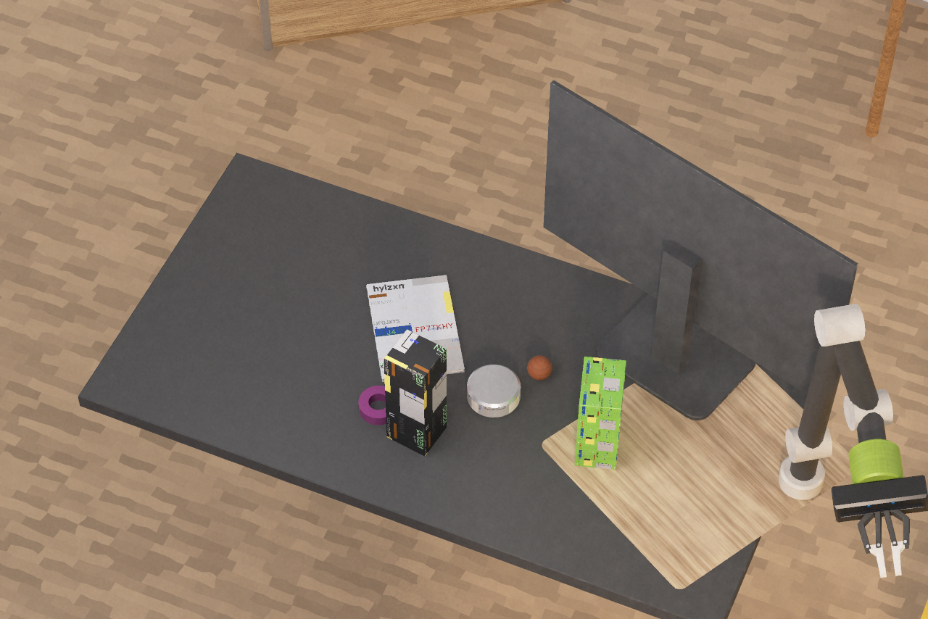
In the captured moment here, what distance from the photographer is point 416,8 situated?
17.793 feet

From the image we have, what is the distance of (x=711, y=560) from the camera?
11.742 feet

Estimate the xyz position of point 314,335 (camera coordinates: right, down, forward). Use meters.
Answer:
(-0.243, 0.042, 3.838)

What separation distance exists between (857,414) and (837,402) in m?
1.381

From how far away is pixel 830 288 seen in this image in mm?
3412

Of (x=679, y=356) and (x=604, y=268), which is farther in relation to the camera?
(x=604, y=268)

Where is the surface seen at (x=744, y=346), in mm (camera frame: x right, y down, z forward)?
(434, 57, 3653)

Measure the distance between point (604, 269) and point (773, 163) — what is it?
483mm

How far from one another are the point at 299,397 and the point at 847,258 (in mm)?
929

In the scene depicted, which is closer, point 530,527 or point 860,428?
point 860,428

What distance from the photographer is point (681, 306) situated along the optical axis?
365.2 centimetres

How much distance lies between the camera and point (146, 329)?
3.844 metres

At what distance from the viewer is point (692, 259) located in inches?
140.84

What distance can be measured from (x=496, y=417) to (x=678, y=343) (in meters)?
0.308

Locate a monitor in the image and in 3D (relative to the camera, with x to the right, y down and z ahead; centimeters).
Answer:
(686,260), at (33.7, -7.4, 357.6)

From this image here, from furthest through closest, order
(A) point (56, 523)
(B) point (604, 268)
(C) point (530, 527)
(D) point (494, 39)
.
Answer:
1. (D) point (494, 39)
2. (B) point (604, 268)
3. (A) point (56, 523)
4. (C) point (530, 527)

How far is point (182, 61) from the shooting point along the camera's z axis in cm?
533.8

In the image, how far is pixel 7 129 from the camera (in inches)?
205.08
